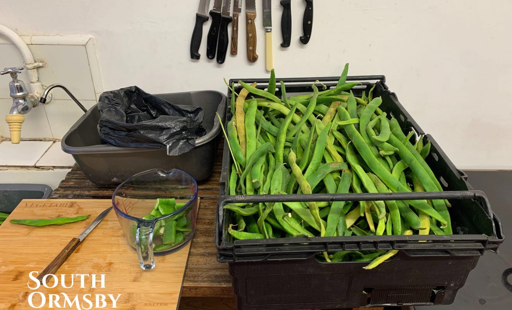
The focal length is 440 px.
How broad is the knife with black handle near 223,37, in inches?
About 0.9 inches

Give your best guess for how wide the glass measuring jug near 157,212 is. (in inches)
About 6.3 inches

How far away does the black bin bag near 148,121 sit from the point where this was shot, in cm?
About 86.1 centimetres

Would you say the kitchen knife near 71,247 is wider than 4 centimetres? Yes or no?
No

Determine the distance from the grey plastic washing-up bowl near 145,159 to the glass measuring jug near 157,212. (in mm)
About 114 millimetres

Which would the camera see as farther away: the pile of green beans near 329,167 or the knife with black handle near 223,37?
The knife with black handle

